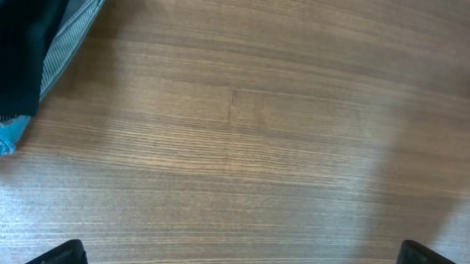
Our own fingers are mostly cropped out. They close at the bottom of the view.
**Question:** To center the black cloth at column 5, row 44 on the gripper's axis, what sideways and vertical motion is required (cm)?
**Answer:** 15.2 cm left, 3.7 cm up.

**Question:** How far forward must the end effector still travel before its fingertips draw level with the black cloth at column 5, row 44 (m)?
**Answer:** 0.142 m.

